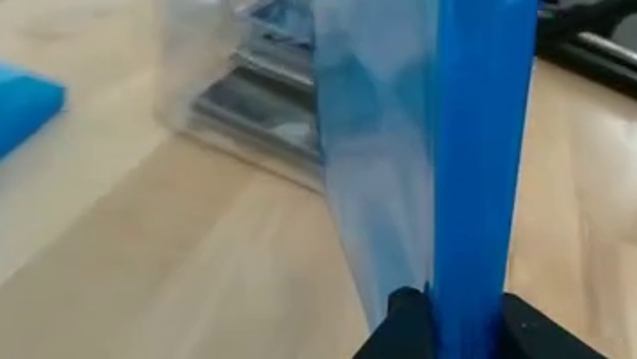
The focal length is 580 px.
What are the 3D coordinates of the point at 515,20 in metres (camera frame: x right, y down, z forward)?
(0.026, -0.021, 0.073)

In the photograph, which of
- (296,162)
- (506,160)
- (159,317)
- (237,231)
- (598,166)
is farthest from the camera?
(598,166)

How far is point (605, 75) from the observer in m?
0.62

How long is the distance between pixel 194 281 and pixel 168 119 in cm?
12.5

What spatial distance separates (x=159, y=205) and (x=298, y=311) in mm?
88

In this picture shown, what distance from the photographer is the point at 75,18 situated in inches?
16.25

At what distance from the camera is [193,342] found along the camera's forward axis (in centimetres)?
23.4

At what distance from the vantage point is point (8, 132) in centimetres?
28.6

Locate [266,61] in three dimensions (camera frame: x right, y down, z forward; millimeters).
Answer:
(-32, -76, 385)

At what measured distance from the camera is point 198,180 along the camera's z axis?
0.31 metres

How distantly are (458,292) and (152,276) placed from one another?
0.20 metres

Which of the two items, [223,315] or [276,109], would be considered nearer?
[223,315]

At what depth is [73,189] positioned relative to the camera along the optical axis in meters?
0.29

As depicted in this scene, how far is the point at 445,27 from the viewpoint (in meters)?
0.07

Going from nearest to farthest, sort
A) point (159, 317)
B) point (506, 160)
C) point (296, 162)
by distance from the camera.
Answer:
point (506, 160) → point (159, 317) → point (296, 162)

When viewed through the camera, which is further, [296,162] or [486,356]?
[296,162]

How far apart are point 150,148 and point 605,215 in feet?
1.04

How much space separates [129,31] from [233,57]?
3.26 inches

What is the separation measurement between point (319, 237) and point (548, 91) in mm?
380

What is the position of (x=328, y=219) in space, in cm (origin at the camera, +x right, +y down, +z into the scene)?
(0.6, 2.2, 31.5)

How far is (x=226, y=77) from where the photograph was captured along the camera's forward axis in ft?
1.25

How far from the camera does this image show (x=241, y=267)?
27.3 cm
